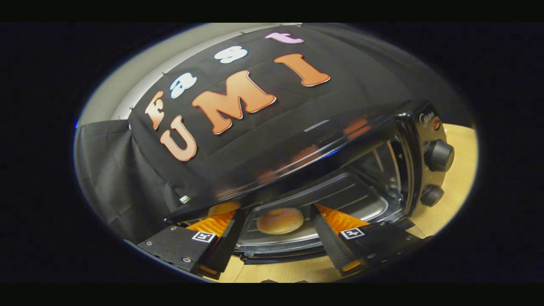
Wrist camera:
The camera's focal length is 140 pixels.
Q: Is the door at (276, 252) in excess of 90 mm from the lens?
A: Yes
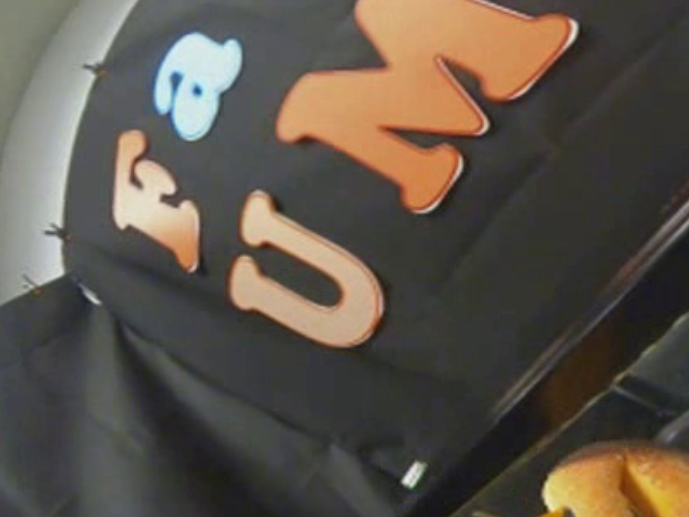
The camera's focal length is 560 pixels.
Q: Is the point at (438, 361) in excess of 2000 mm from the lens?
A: No
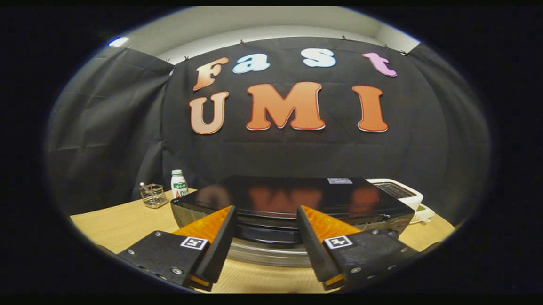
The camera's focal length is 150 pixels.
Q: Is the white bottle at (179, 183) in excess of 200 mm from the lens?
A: Yes
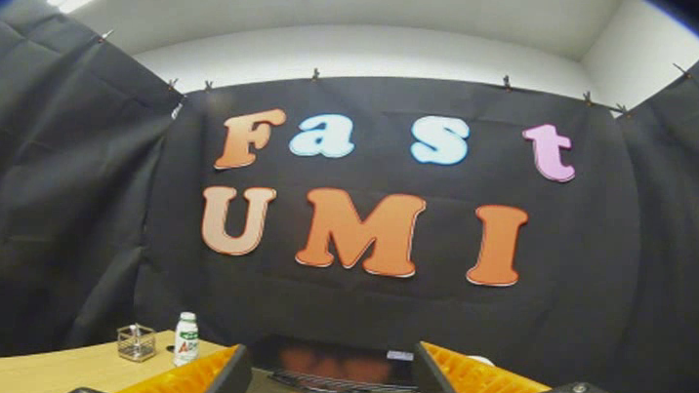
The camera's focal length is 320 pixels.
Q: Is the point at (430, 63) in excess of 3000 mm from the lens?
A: No
